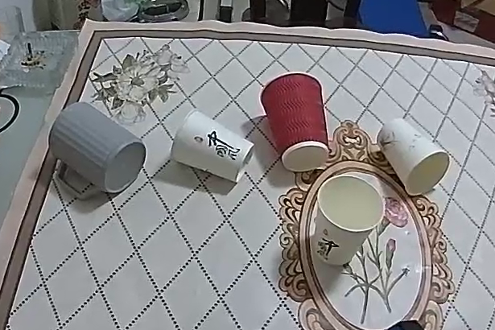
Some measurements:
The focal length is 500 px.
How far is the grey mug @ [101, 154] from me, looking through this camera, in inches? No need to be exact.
Estimated at 23 inches.
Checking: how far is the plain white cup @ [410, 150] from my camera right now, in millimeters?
Roughly 572 millimeters from the viewpoint.
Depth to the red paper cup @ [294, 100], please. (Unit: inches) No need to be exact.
That's 24 inches.
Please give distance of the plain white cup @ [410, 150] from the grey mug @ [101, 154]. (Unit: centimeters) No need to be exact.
It comes to 38 centimeters.
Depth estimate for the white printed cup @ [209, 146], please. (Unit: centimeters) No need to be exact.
Roughly 60 centimeters.
